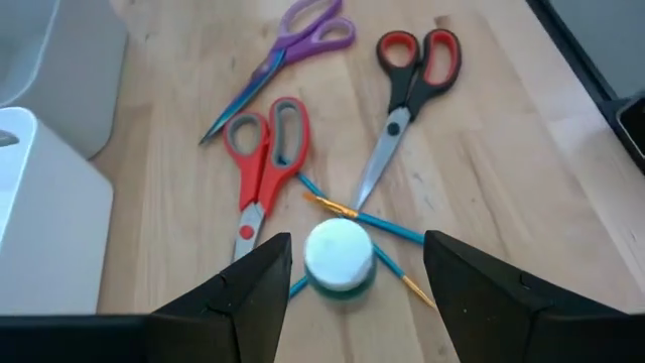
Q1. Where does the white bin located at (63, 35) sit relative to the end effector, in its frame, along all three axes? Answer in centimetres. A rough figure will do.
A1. left by 21 / up by 8 / forward by 17

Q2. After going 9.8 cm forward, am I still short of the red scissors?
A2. yes

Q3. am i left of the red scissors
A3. no

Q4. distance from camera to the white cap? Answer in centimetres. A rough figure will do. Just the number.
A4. 13

